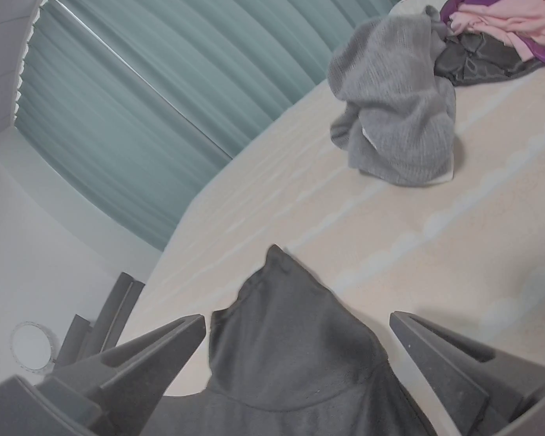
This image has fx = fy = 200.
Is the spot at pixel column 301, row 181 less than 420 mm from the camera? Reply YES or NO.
YES.
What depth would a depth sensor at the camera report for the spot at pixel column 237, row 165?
862 mm.
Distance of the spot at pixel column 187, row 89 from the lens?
1191 mm.
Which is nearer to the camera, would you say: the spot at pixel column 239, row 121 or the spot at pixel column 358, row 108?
The spot at pixel column 358, row 108.
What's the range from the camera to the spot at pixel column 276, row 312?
178 mm.
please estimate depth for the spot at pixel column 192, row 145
1446 mm.
